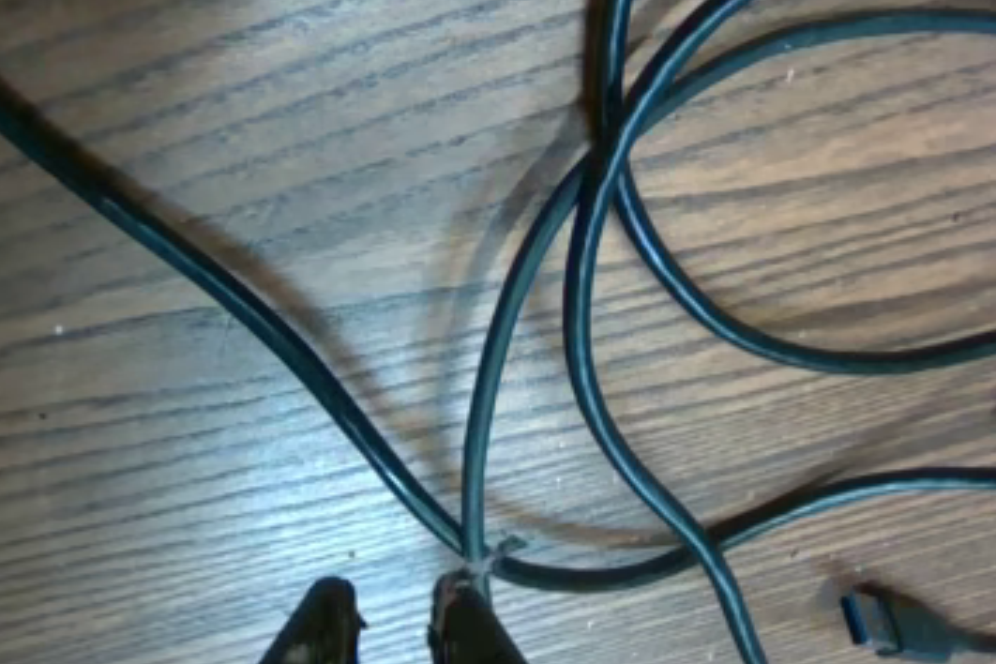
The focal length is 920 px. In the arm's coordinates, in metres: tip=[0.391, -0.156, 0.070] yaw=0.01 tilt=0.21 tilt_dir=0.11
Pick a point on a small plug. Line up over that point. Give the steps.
Small plug: pixel (896, 626)
Going straight down, the gripper lands at: (316, 313)
Error right in the image ≈ 0.139 m
Error up in the image ≈ -0.095 m
Image right, in the arm's axes = (cos(yaw), sin(yaw)) = (cos(0.01), sin(0.01)) = (1.000, 0.010)
Image up, in the arm's axes = (-sin(yaw), cos(yaw)) = (-0.010, 1.000)
Move = error right * image right + error up * image up = 0.139 * (1.000, 0.010) + (-0.095) * (-0.010, 1.000) = (0.140, -0.094) m
Goal = tip + move = (0.391, -0.156) + (0.140, -0.094) = (0.531, -0.250) m
Length of the move = sqrt(0.140^2 + (-0.094)^2) = 0.169 m
Already lined up (within 0.02 m)? 0.169 >= 0.02, so no
